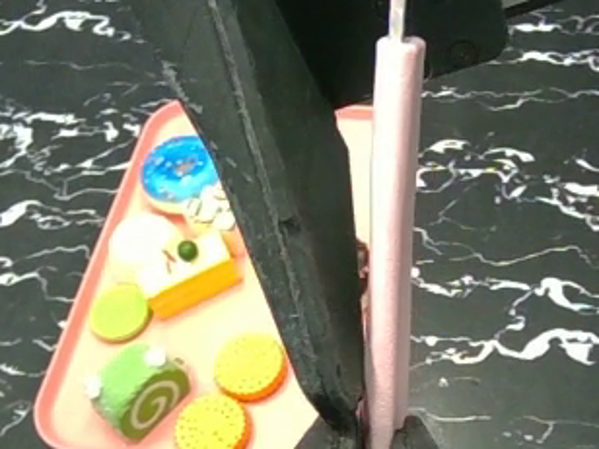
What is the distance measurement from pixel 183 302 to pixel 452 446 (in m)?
0.213

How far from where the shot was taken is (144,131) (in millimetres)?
715

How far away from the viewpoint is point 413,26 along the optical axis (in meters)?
0.164

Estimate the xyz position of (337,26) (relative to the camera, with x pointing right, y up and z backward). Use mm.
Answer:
(8, 37, -164)

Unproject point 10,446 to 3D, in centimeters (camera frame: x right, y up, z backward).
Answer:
(-19.4, -15.1, -57.6)

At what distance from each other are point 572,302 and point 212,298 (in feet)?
0.826

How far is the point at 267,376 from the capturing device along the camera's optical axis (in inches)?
21.70

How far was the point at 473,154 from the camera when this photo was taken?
0.644m

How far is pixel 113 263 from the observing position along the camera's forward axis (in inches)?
25.30

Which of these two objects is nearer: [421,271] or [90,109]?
[421,271]

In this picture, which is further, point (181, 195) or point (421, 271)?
point (181, 195)

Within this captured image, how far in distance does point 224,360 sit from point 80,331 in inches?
4.63

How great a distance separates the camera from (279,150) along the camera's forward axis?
122mm

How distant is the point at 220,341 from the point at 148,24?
0.476 metres

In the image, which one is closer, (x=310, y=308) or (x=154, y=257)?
(x=310, y=308)

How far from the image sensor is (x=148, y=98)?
74.7 cm

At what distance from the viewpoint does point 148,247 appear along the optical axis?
0.611 meters
